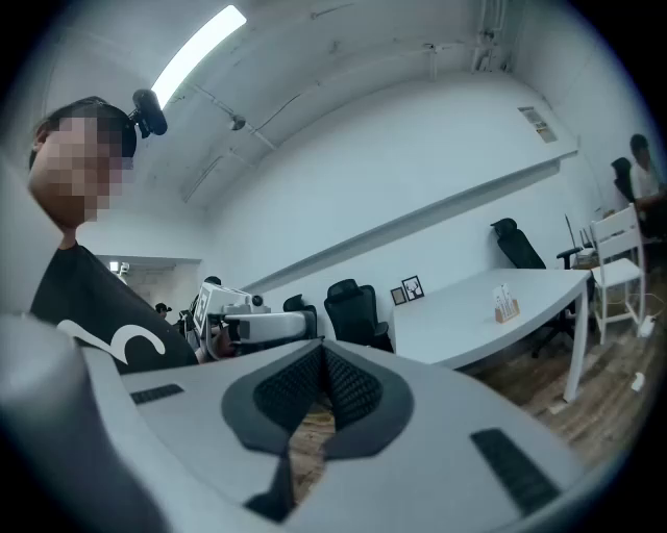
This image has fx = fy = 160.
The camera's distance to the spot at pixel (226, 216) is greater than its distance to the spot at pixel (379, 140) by 0.73 metres.
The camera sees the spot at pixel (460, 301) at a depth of 0.77 metres.
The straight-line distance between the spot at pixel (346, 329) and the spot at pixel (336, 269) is 0.57 metres.
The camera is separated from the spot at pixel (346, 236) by 1.36 metres.
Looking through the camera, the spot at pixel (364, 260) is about 1.43 metres away.
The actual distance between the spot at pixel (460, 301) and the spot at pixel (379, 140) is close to 1.51 metres.
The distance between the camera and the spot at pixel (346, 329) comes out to 1.33 metres.
